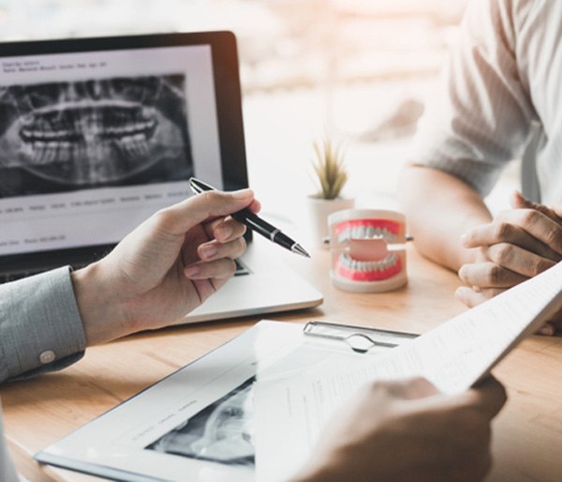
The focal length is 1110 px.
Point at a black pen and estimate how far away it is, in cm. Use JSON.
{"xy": [255, 222], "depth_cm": 106.5}
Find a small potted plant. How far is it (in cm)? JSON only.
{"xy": [327, 187], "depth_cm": 136.4}
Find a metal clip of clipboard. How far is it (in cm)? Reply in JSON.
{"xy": [358, 336], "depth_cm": 103.1}
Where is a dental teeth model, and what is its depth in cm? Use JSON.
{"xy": [367, 249], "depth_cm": 119.5}
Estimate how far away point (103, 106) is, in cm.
128.7
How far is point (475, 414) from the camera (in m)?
0.802
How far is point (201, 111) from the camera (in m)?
1.291
